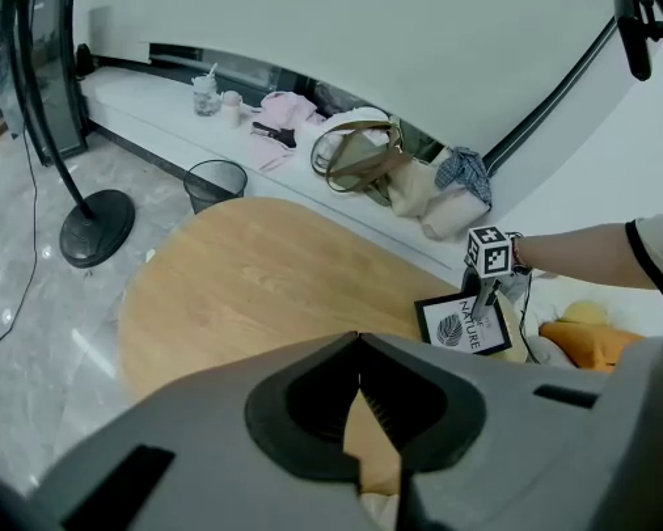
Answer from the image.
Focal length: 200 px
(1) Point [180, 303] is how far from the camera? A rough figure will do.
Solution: 287mm
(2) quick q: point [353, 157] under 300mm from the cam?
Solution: No
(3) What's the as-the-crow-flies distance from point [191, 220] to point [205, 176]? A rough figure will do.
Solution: 542mm
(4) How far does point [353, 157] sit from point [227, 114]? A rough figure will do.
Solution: 494mm
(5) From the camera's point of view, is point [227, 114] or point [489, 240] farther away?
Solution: Point [227, 114]
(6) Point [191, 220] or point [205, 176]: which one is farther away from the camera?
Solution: Point [205, 176]
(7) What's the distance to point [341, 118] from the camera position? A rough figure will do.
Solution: 559mm
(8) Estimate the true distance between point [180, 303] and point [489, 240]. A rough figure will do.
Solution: 543mm
